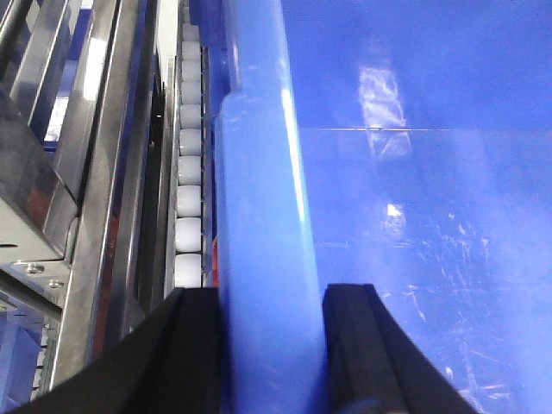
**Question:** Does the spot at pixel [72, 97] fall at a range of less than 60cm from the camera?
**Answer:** yes

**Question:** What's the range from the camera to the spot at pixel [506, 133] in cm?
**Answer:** approx. 33.9cm

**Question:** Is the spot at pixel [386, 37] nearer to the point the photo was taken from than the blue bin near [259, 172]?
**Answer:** no

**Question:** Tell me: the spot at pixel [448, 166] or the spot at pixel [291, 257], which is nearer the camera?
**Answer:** the spot at pixel [291, 257]

